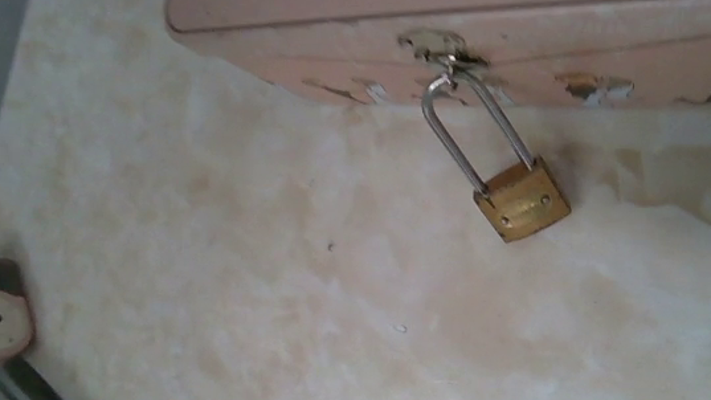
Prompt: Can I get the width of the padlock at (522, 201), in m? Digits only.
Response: 0.024

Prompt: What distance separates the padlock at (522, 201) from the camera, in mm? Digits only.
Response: 201

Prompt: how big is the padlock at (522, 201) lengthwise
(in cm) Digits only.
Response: 7.1

